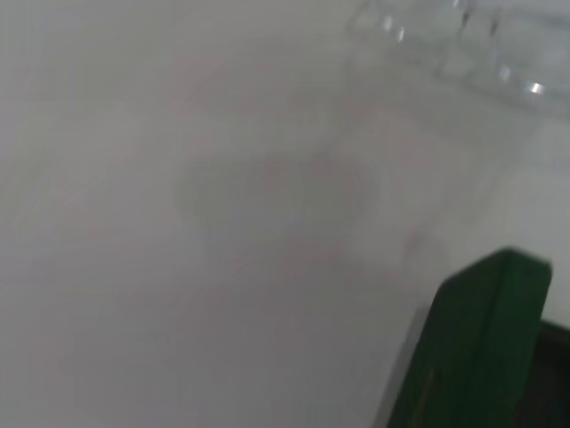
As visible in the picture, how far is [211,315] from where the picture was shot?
270 mm

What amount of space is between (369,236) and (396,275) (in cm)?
2.4

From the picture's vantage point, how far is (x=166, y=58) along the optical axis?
1.153ft

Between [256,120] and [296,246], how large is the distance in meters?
0.09

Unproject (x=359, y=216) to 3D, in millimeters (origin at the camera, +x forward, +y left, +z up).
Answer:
(281, -42, 0)

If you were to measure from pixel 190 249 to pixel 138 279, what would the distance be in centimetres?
3.1

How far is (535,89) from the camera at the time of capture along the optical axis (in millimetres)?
298

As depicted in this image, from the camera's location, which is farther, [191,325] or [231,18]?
[231,18]

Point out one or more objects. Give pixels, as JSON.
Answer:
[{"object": "green glasses case", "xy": [472, 347]}]

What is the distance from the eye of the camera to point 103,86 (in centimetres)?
34.9

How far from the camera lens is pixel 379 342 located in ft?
0.83

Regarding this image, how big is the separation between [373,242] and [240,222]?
2.81 inches

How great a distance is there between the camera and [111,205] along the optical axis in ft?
1.01

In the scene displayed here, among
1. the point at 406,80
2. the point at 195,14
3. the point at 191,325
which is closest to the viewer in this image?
the point at 191,325

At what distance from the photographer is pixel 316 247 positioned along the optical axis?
0.28 metres

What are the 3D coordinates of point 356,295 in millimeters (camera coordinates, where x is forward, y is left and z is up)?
(263, -38, -38)

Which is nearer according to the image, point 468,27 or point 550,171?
point 550,171

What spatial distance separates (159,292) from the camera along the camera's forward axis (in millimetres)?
279
